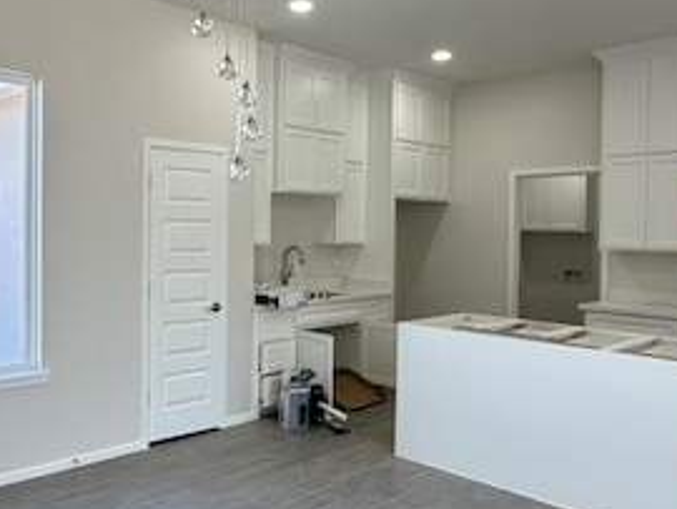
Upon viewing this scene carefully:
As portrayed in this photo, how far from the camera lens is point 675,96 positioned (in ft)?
17.8

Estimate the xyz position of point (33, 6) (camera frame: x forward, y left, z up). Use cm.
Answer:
(371, 181, 147)

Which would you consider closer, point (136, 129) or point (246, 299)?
point (136, 129)

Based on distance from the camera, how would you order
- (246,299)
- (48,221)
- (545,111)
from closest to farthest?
(48,221) < (246,299) < (545,111)

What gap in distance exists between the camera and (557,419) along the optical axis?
375cm

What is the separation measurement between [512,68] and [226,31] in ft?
9.73

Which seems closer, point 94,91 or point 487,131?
point 94,91

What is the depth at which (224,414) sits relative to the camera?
16.2 ft

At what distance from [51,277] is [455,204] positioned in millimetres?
4444

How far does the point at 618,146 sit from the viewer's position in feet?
18.6

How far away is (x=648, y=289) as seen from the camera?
19.5 ft

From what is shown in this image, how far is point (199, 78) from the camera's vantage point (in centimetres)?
464

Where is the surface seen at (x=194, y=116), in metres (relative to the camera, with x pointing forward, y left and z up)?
(4.63, 1.05, 0.99)

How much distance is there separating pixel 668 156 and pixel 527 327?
218 cm

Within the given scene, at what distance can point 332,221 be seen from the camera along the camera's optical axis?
253 inches

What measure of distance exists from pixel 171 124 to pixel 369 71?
8.44 feet

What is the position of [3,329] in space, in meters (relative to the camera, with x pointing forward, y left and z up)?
(3.85, 2.05, -0.45)

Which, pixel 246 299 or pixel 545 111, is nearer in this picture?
pixel 246 299

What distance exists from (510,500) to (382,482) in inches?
27.9

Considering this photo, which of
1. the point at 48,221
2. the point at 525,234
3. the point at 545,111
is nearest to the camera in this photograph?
the point at 48,221

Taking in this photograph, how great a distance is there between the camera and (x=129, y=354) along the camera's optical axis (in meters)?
4.31

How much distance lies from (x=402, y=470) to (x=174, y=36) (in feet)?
10.6

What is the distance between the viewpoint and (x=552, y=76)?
649 centimetres
